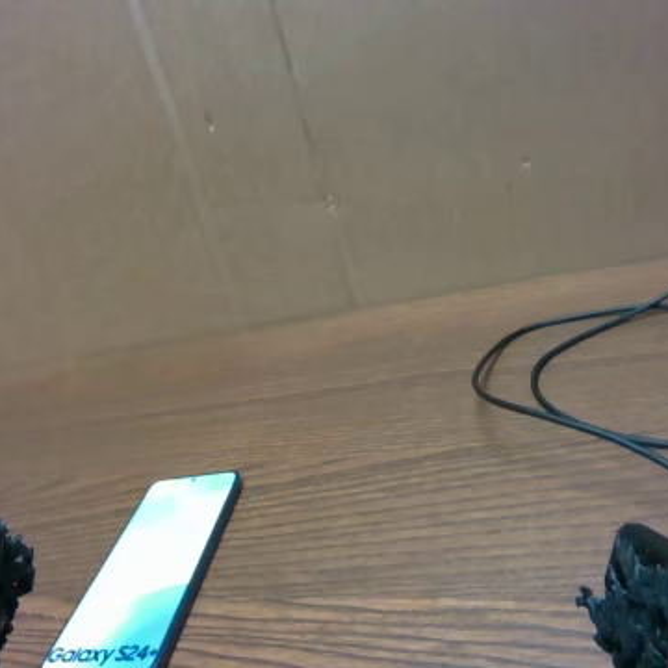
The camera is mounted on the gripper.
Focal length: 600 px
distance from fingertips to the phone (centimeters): 29.7
